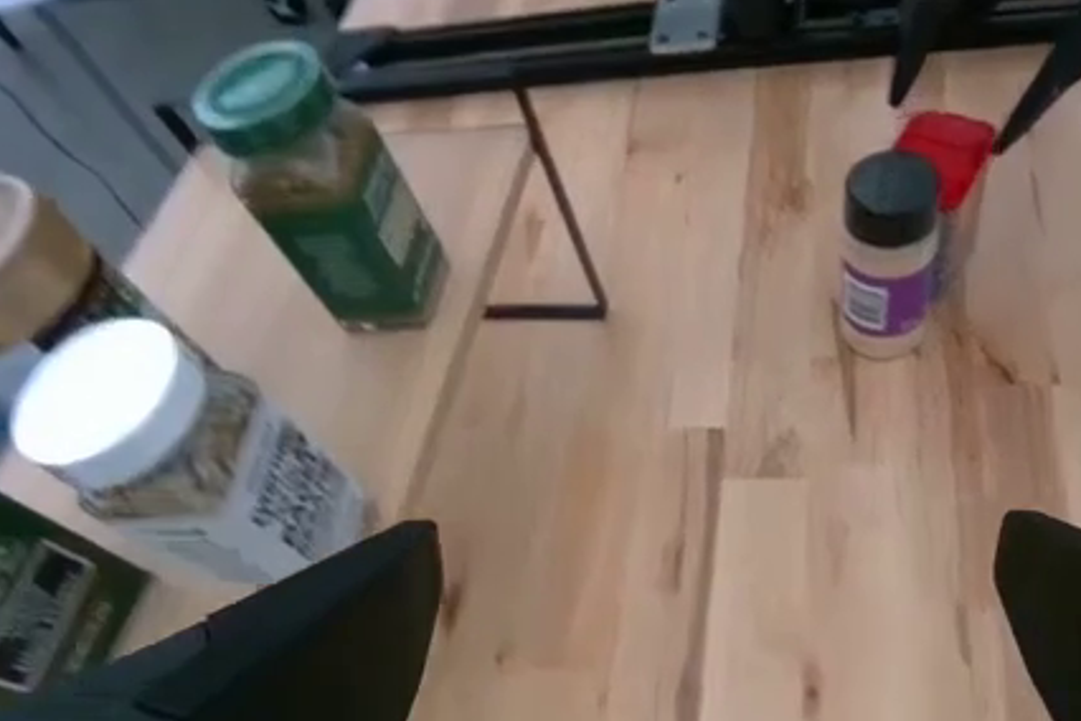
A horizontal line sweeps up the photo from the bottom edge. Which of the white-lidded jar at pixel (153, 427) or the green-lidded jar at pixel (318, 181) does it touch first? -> the white-lidded jar
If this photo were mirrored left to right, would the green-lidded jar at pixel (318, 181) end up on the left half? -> no
